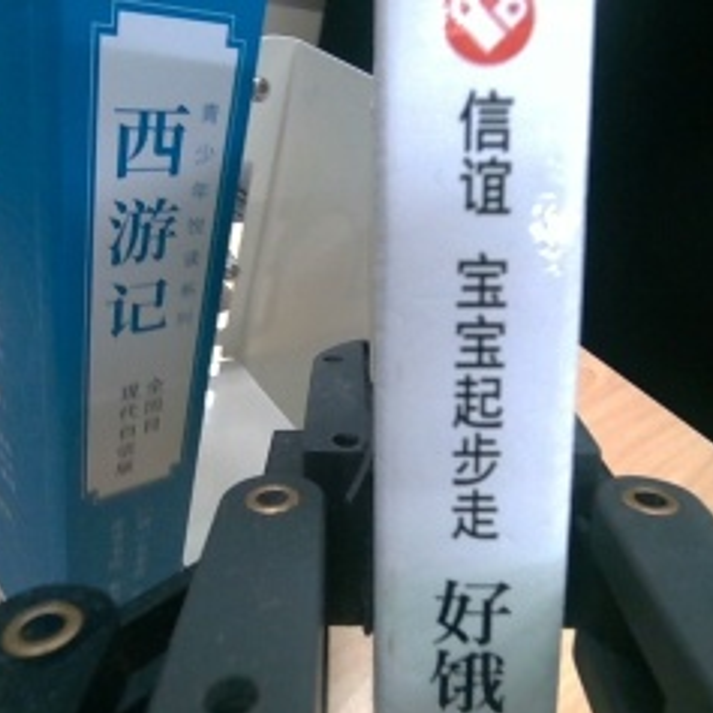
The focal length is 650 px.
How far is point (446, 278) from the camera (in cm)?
6.2
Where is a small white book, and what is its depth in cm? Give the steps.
Location: (482, 67)
Opposite edges: (377, 361), (576, 361)
Size in pixels = 576 - 377 = 199 px
True size ≈ 1.9 cm
Distance from the camera = focal length · true size / size in pixels = 650 · 1.9 / 199 = 6.2 cm
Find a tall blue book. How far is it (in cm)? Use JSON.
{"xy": [7, 133], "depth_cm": 8.8}
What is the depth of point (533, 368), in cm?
6.3
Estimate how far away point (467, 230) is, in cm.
6.1
